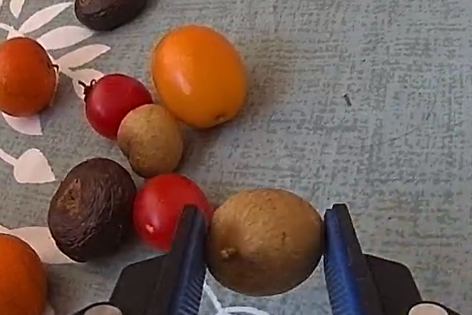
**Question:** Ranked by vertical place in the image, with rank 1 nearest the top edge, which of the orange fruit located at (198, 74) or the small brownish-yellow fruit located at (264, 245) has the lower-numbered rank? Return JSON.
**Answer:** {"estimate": "the orange fruit"}

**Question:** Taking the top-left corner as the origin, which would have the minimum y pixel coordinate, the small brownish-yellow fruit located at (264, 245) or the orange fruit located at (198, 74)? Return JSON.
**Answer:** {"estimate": "the orange fruit"}

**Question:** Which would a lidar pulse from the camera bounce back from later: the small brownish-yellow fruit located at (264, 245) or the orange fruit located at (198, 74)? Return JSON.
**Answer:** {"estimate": "the orange fruit"}

